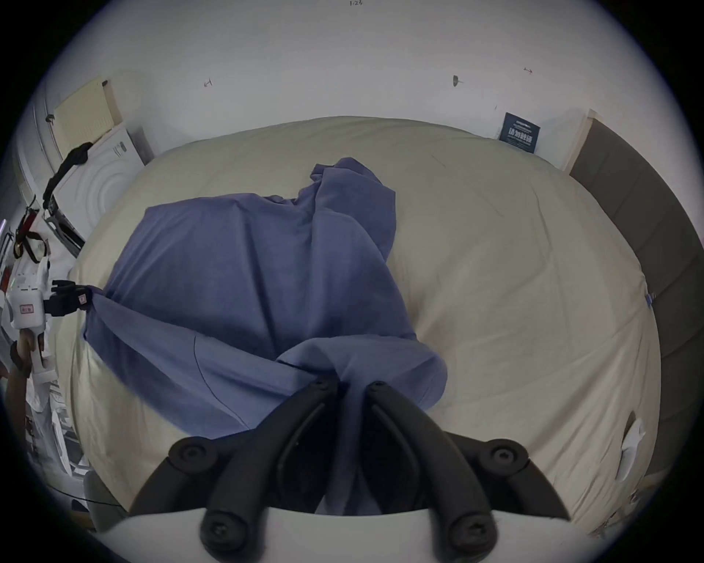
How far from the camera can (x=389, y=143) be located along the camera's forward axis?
0.415 m

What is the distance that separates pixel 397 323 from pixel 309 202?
0.616 feet

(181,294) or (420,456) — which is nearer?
(420,456)

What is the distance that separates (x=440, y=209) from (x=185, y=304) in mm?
365

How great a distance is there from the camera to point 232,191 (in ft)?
1.099

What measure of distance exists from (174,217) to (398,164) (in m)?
0.426

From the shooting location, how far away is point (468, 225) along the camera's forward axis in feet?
0.861

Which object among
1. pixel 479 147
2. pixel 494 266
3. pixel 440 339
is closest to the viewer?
pixel 440 339

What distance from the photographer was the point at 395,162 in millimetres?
359

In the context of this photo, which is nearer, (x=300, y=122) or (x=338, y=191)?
(x=338, y=191)

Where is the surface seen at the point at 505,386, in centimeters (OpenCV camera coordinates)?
(15.4, 10.4, 15.4)

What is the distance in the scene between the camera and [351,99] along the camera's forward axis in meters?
0.568

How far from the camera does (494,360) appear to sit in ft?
0.556

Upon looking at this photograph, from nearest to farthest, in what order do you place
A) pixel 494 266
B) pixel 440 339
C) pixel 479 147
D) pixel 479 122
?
1. pixel 440 339
2. pixel 494 266
3. pixel 479 147
4. pixel 479 122

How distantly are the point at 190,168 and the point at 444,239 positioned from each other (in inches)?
28.36

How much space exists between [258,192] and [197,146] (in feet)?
2.377

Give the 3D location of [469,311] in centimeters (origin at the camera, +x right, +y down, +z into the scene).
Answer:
(12.4, 3.1, 19.8)

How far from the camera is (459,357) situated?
0.574 feet

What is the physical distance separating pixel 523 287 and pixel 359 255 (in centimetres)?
21.4

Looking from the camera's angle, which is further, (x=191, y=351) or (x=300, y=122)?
(x=300, y=122)

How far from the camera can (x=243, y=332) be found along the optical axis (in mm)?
180

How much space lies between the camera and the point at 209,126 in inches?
25.38

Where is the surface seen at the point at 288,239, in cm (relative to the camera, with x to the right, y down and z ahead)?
(-7.5, -4.9, 23.3)
